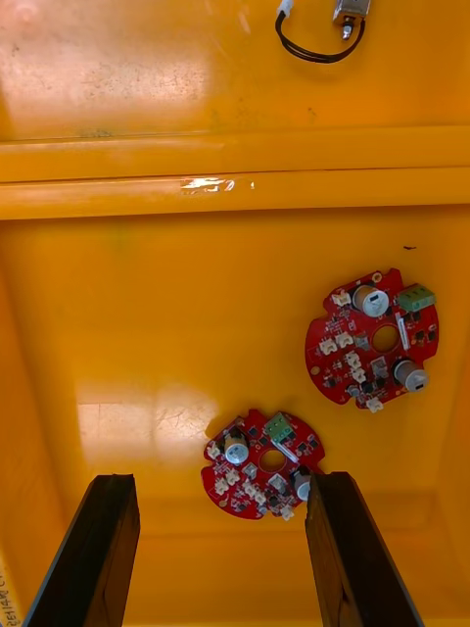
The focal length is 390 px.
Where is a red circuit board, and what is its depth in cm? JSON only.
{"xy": [418, 338], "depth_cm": 25.1}
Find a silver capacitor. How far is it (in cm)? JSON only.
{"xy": [408, 373], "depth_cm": 24.1}
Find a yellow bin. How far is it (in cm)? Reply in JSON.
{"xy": [170, 225], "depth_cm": 23.1}
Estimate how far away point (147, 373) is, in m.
0.266
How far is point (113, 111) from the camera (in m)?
0.210
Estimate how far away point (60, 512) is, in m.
0.310
